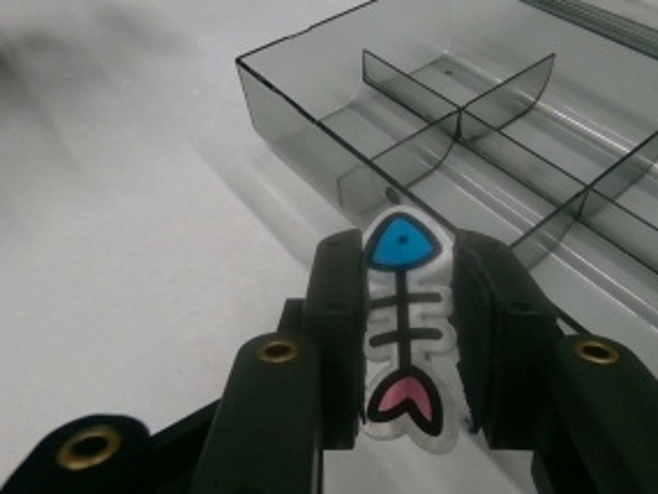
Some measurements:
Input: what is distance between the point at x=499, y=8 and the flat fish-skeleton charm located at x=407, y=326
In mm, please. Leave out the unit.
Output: 195
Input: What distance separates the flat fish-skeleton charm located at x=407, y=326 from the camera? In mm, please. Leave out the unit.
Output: 85
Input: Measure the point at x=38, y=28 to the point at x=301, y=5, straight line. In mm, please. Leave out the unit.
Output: 158
